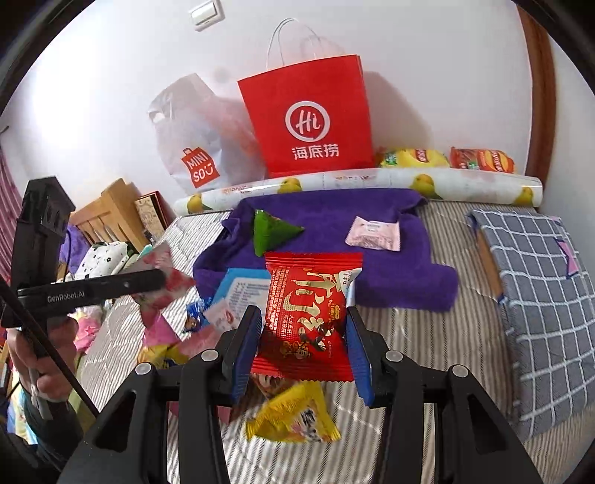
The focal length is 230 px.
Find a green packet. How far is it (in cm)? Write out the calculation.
Pixel: (272, 233)
Edges: (265, 252), (280, 219)
Size in the image = √((280 - 265)² + (252 - 219)²) = 36 px
Physical size ≈ 5.7 cm
Depth = focal length × physical size / size in the image = 230 × 5.7 / 36 = 36.4 cm
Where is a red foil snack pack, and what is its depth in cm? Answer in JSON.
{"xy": [309, 313], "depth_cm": 10.6}
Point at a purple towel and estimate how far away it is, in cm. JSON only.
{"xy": [335, 220], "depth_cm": 38.8}
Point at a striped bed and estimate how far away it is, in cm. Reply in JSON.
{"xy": [428, 335], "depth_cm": 21.6}
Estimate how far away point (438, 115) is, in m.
0.385
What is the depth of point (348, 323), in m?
0.104
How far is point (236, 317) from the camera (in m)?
0.222
